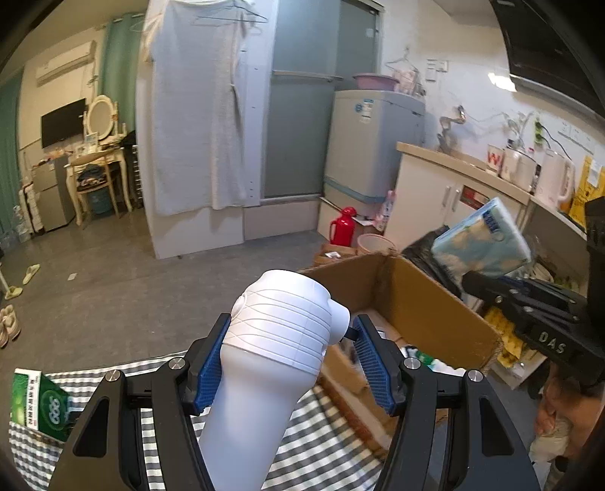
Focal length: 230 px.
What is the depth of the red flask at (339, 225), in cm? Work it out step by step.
Physical span ≈ 14.1 cm
Edge pixels: (330, 224), (354, 227)
Span in pixels = √((354 - 330)² + (227 - 224)²) = 24 px
Depth = focal length · physical span / span in pixels = 230 · 14.1 / 24 = 135.1 cm
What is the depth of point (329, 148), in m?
1.426
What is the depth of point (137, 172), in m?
1.867
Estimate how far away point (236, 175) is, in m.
1.269
